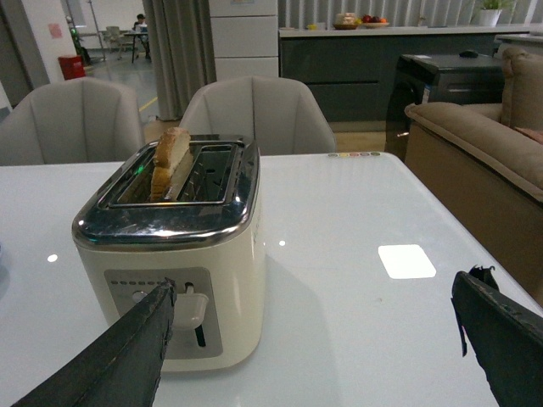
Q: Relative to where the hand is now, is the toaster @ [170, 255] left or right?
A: Left
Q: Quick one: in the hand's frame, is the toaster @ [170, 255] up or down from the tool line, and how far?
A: Down 8.9 centimeters
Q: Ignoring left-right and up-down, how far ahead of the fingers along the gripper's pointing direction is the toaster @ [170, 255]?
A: 12.5 centimeters
